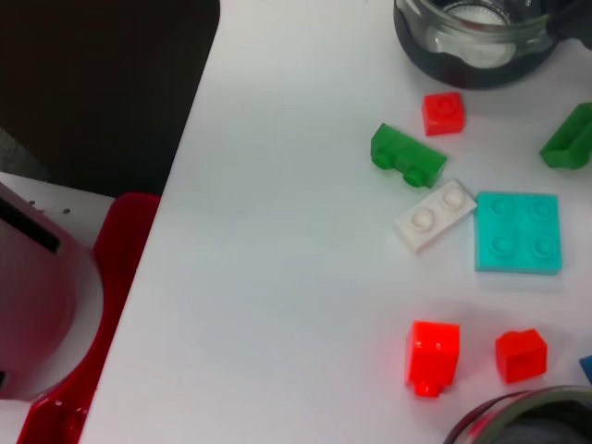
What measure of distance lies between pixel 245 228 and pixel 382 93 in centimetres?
9.0

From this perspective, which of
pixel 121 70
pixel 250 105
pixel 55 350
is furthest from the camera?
pixel 121 70

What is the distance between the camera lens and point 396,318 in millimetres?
226

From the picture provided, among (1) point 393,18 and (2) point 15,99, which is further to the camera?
(2) point 15,99

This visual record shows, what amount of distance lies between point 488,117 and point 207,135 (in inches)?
5.05

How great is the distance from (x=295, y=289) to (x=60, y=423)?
561 millimetres

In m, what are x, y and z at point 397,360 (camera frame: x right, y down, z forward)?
(0.037, 0.053, 0.220)

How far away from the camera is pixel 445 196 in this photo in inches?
9.21

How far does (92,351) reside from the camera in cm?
65.2

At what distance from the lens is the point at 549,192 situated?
238mm

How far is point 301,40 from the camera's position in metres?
0.28

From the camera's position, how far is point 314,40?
0.904ft

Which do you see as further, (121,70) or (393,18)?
(121,70)

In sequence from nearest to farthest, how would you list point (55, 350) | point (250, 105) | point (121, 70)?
point (250, 105) → point (55, 350) → point (121, 70)

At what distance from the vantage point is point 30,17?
2.049 feet

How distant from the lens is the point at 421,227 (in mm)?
230

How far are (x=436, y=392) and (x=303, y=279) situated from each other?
0.07 metres

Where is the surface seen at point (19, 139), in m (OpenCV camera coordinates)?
(-0.391, -0.120, 0.786)

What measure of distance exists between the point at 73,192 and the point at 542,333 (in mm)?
747

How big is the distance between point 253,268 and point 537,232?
0.382ft

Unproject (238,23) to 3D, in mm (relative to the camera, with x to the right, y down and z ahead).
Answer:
(-32, -101, 283)

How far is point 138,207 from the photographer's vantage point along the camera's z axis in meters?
0.74

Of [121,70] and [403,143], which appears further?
[121,70]
